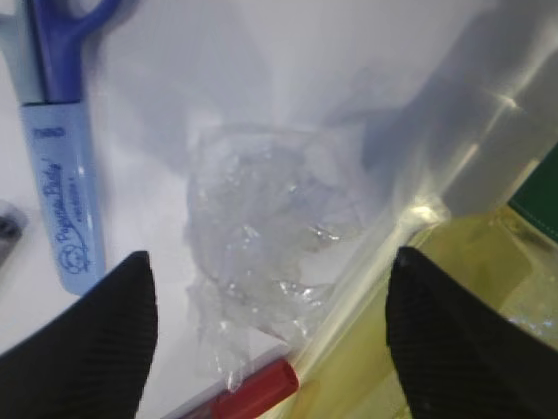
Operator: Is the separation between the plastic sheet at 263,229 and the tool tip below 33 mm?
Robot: no
